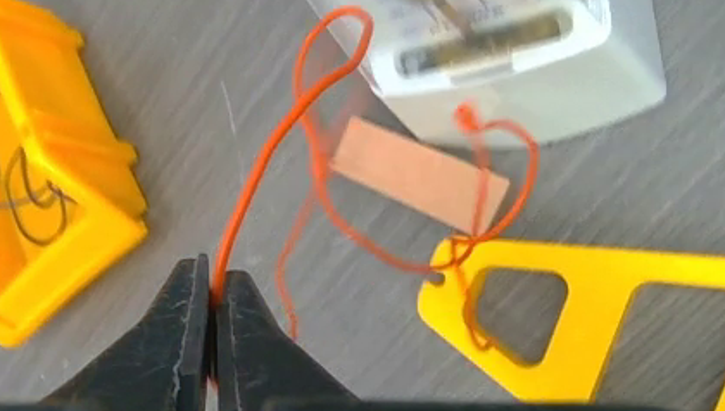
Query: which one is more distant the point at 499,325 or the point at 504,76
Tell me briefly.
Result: The point at 499,325 sits farther back.
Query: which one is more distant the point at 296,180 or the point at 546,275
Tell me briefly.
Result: The point at 296,180 sits farther back.
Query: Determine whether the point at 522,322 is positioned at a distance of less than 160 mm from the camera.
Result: no
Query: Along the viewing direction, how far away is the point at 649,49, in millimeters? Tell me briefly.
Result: It's about 275 mm away.
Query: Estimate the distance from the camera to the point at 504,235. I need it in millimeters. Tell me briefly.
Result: It's roughly 308 mm from the lens.
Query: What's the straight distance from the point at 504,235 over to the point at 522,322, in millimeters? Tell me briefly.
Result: Just about 35 mm.
